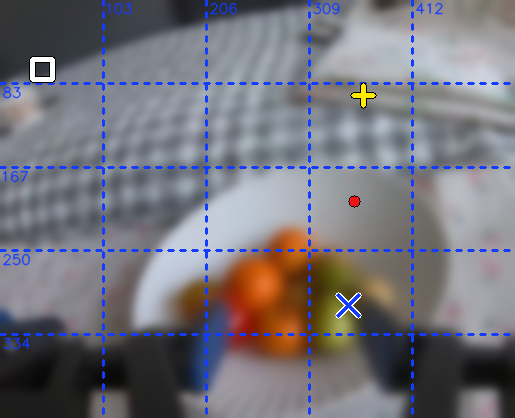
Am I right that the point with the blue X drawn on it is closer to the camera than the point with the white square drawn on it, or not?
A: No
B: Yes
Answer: B
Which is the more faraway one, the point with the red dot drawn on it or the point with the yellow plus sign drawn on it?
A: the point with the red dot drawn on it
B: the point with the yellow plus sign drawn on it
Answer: B
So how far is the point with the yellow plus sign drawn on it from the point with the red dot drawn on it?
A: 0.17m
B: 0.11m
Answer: B
